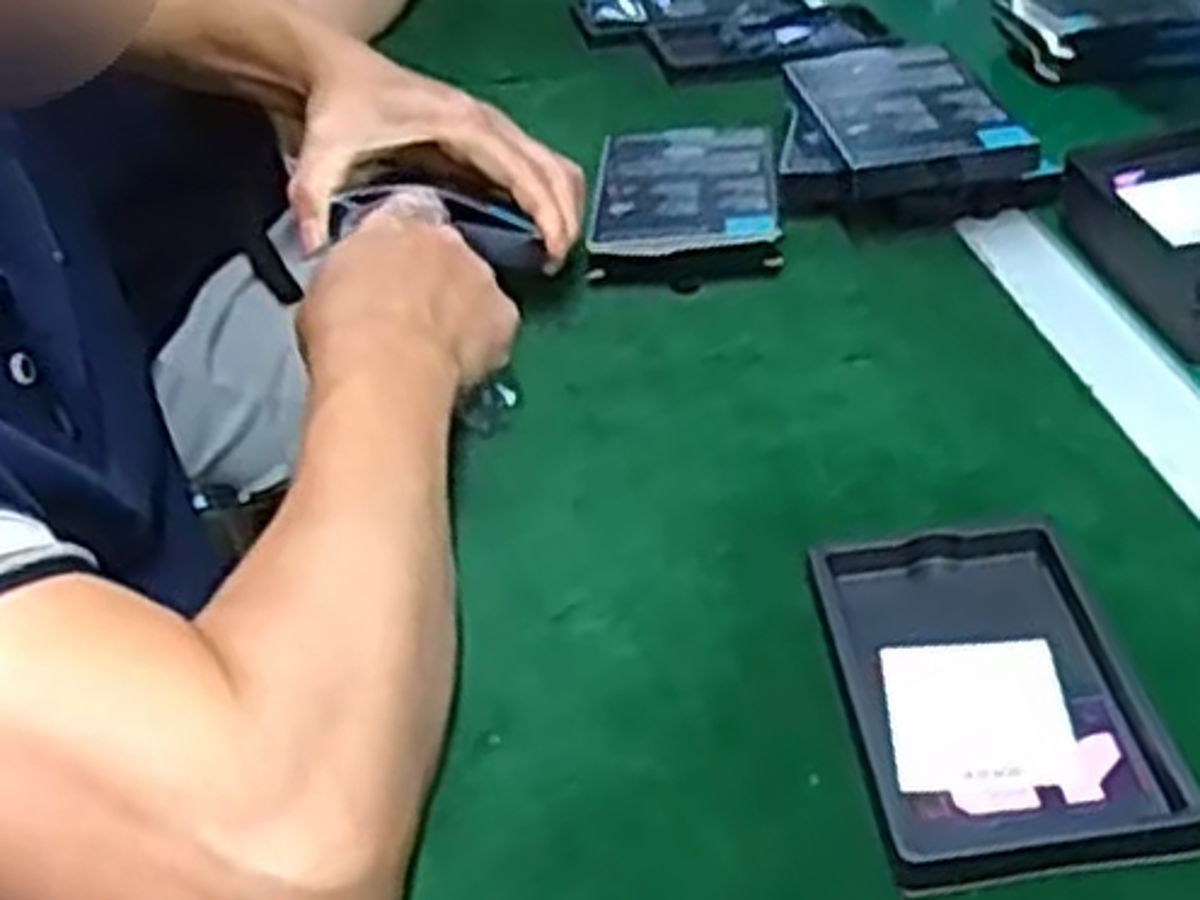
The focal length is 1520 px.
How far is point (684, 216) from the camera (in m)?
0.788
